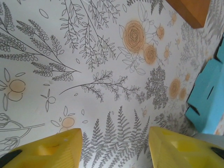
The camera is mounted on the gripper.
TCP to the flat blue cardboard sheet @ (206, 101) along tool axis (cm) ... 22
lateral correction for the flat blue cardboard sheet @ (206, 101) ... right
